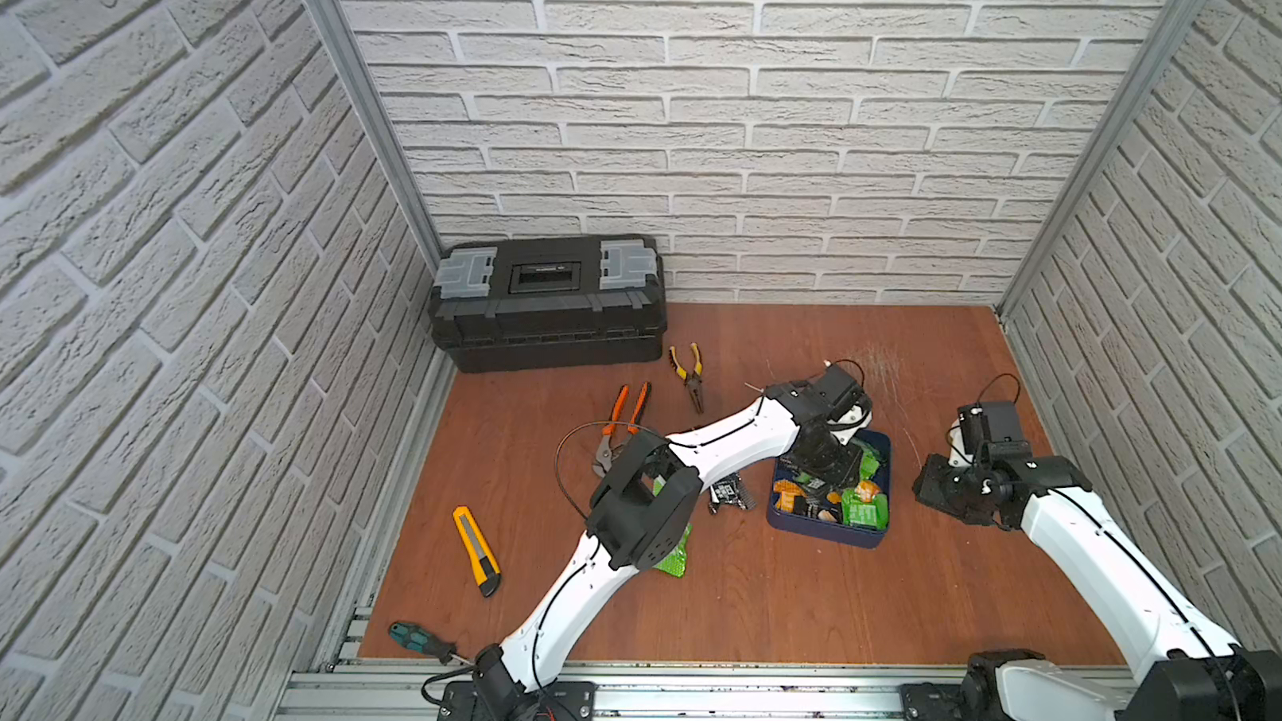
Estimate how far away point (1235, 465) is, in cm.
73.0
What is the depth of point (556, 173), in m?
1.033
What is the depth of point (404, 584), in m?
0.867
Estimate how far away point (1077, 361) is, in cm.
104.5
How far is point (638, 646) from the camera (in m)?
0.815
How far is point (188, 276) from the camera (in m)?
0.603
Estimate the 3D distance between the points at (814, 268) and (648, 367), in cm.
40.3
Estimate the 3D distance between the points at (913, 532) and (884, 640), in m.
0.174
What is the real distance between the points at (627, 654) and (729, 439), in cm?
38.4
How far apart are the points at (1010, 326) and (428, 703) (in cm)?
127.4
